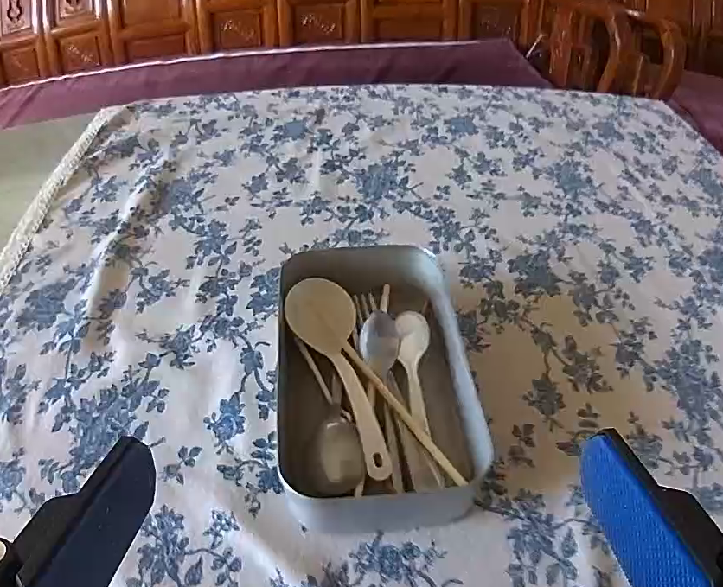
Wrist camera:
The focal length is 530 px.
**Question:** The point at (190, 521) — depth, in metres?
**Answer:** 0.307 m.

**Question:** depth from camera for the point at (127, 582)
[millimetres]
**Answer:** 274 mm.

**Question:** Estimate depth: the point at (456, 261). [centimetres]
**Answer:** 49.4 cm.

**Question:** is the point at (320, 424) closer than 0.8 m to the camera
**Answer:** Yep.

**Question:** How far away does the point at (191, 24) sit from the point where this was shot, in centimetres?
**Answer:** 128.7 cm.

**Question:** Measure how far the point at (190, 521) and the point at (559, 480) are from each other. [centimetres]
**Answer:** 24.6 cm.

